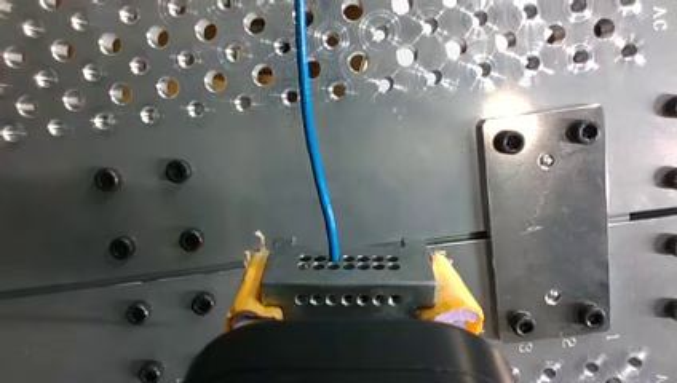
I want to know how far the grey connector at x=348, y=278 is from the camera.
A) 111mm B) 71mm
A)
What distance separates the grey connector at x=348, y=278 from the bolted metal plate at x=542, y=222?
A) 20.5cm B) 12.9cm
B)
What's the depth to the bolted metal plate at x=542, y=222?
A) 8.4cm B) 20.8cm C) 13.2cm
B)
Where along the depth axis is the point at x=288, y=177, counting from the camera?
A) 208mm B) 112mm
A)
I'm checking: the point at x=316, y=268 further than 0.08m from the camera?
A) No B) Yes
B)
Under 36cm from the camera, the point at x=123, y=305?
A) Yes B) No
A)
